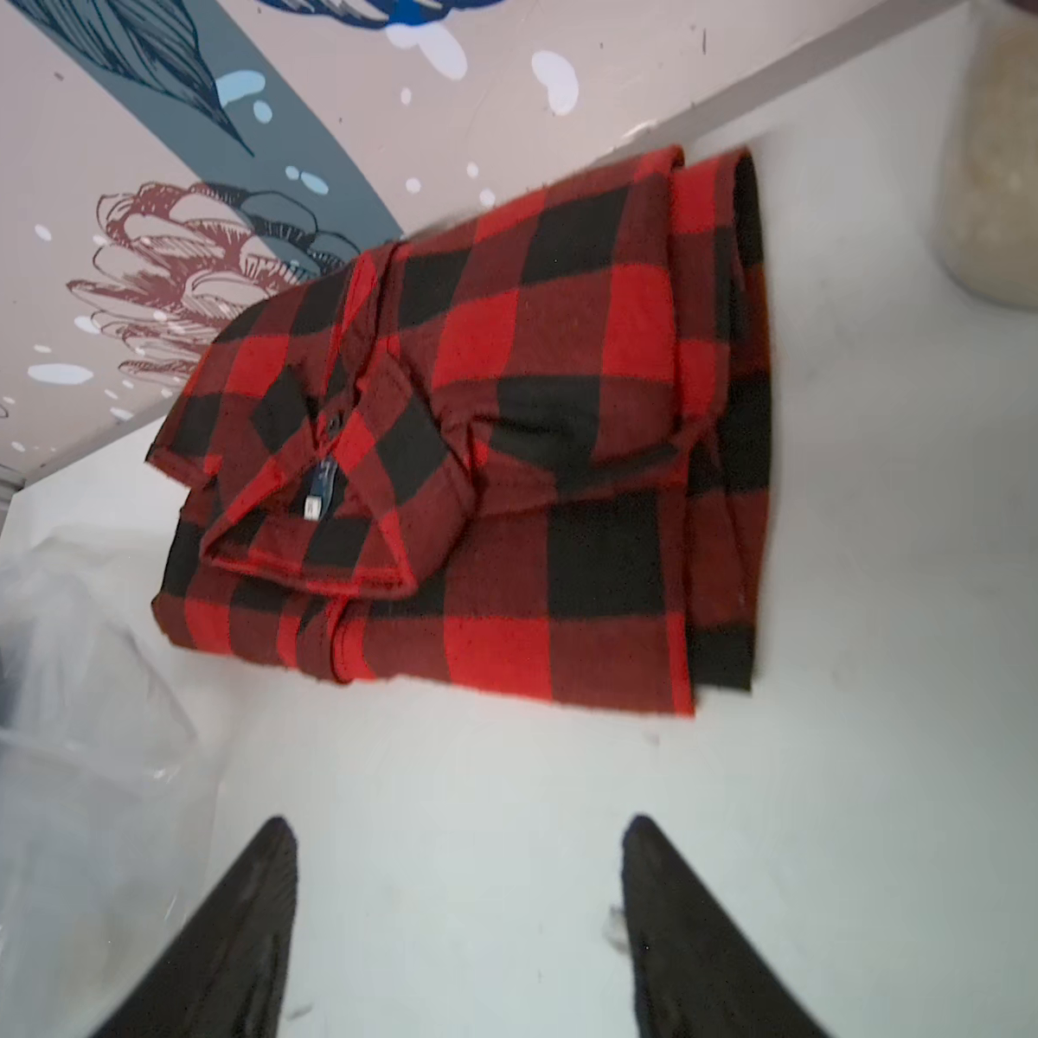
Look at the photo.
Please work out how wide the shirt is. Tell me briefly.
=> Side to side, the width of the shirt is about 191 mm.
